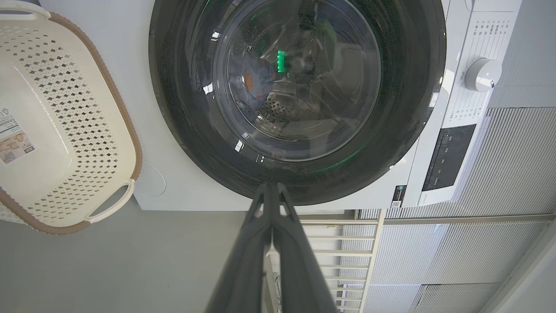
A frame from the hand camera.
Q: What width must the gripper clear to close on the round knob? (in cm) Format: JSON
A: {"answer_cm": 5.1}
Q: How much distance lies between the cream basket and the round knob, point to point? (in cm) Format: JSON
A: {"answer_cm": 72.3}
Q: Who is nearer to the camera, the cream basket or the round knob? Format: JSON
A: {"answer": "round knob"}
